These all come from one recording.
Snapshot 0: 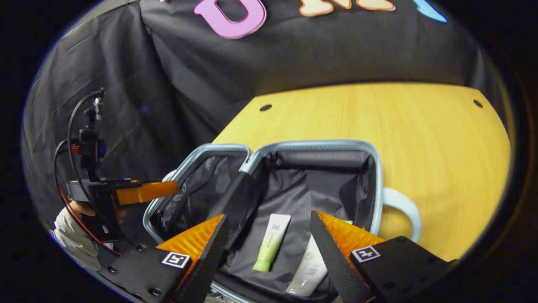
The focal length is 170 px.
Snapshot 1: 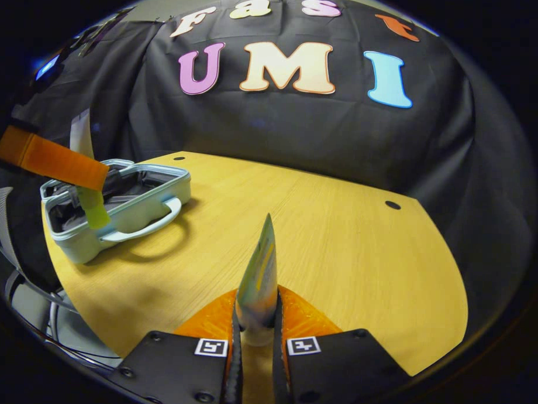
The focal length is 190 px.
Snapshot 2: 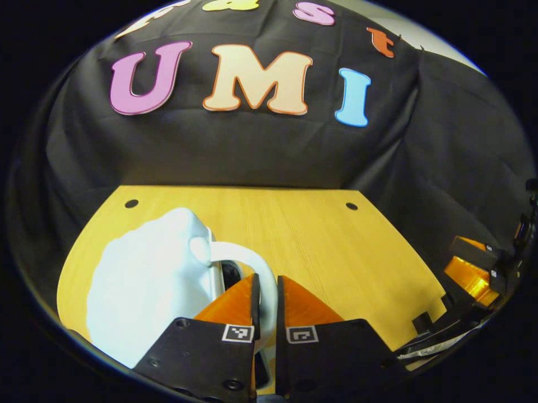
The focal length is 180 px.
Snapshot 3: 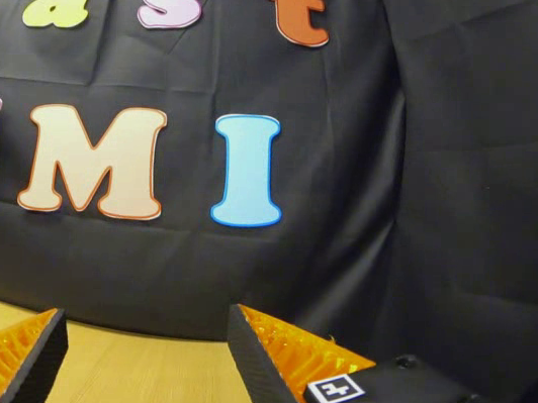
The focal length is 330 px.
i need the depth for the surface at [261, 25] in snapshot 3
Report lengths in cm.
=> 85 centimetres
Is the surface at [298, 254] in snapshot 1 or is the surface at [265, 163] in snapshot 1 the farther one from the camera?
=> the surface at [265, 163] in snapshot 1
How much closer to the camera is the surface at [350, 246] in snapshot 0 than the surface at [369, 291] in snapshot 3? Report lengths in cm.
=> 86 centimetres
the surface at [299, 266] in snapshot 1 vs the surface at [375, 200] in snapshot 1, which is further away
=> the surface at [375, 200] in snapshot 1
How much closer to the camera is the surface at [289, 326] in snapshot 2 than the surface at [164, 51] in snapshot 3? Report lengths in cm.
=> 69 centimetres
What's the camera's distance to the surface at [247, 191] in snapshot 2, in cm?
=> 66 centimetres
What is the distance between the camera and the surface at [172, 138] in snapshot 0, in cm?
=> 77 centimetres
